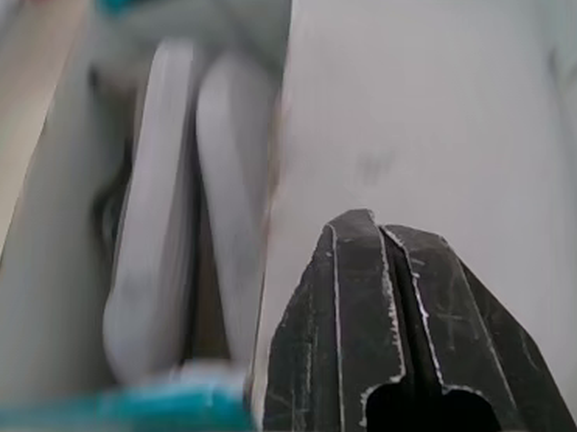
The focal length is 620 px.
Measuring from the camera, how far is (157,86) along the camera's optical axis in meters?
0.247

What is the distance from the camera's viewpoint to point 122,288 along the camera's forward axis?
216mm

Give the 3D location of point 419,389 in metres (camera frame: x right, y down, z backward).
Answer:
(0.013, 0.017, -0.061)

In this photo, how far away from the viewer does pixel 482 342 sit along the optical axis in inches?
2.50

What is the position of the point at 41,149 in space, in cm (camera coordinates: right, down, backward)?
(-9.7, -2.6, -25.1)

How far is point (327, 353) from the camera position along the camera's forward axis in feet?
0.208

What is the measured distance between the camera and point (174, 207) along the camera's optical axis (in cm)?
22.2

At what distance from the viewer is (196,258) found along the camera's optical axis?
0.234 m

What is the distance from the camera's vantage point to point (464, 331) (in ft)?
0.211

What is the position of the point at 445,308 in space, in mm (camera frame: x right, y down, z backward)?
(17, 10, -67)

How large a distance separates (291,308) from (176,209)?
154 millimetres

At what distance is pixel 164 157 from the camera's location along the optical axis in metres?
0.230

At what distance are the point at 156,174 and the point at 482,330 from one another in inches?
7.02

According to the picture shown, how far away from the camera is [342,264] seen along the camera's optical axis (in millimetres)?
73
